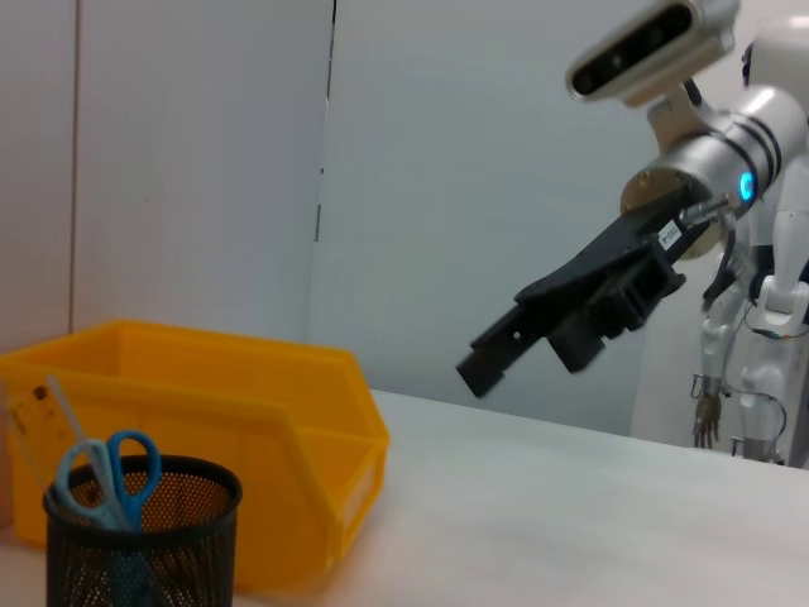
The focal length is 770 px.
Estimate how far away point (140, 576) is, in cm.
30.5
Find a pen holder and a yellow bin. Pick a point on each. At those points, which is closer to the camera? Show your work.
Pen holder: pixel (140, 545), depth ≈ 30.1 cm
Yellow bin: pixel (229, 405), depth ≈ 42.1 cm
Comparison: 30.1 < 42.1
Answer: pen holder
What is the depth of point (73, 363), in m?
0.519
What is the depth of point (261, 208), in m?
0.771
